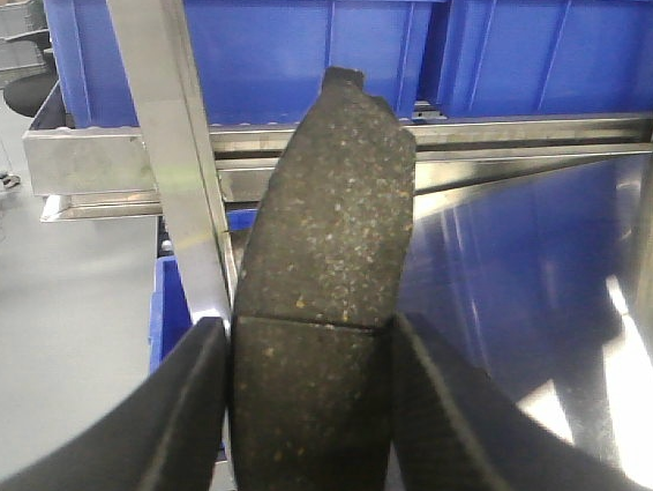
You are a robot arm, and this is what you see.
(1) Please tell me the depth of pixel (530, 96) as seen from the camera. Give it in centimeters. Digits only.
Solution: 74.1
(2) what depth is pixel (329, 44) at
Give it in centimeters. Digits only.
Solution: 68.1
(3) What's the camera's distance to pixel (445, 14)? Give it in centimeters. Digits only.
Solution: 69.5
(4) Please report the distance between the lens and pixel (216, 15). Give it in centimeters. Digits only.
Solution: 62.8
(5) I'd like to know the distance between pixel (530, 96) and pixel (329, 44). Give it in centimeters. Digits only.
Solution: 27.3
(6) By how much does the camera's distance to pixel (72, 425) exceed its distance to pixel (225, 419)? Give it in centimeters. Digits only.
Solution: 126.8
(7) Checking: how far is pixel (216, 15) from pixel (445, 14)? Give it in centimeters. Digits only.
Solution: 28.2
